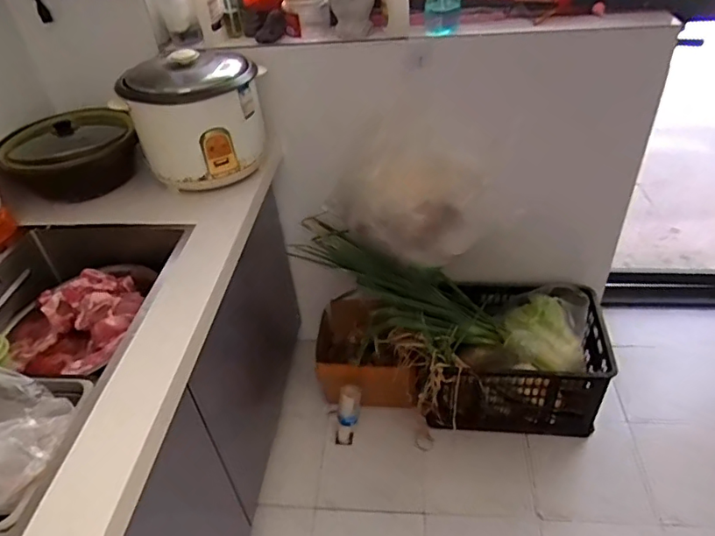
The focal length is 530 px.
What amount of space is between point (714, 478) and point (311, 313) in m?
1.260

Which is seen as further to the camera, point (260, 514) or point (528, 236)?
point (528, 236)

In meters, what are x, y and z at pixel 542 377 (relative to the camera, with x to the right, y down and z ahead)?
(0.510, 0.300, 1.452)

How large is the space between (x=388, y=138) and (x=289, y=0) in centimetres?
40.5

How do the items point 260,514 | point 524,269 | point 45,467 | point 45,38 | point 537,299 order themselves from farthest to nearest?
point 524,269 → point 537,299 → point 260,514 → point 45,38 → point 45,467

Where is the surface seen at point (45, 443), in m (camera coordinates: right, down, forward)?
(-0.430, 0.242, 0.727)

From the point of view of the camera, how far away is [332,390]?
1656 mm

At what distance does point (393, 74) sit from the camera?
4.206ft

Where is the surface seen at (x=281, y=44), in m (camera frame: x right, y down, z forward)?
(-0.181, -0.535, 1.261)

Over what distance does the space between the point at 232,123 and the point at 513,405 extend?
113.0 cm

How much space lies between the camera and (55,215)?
126.2 cm

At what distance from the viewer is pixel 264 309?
1755mm

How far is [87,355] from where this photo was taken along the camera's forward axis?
3.303ft

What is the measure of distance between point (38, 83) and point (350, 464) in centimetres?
134.6

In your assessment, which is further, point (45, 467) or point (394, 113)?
point (394, 113)

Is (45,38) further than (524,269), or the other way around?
(524,269)

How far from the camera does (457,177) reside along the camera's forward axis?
141.7 cm

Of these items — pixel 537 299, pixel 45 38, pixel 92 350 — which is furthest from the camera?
pixel 537 299

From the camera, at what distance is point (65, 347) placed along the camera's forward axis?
103.4 cm

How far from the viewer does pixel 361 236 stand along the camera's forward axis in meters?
1.499

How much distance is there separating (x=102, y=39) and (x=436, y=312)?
1.100 meters

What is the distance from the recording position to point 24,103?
55.39 inches

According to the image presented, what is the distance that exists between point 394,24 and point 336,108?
0.241 meters
